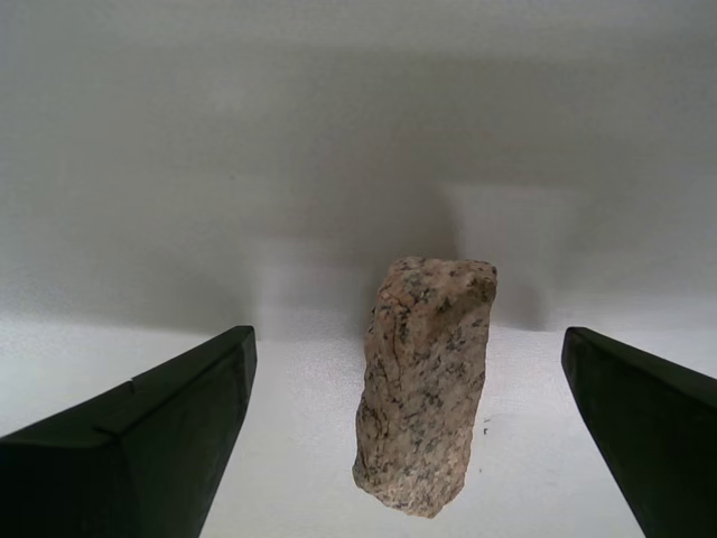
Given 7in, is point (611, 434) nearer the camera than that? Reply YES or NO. YES.
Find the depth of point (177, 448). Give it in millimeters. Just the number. 71
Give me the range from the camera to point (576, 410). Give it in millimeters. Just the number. 127
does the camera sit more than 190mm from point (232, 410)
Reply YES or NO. NO.
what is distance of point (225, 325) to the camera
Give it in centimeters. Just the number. 11.7
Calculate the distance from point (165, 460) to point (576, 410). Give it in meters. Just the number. 0.110
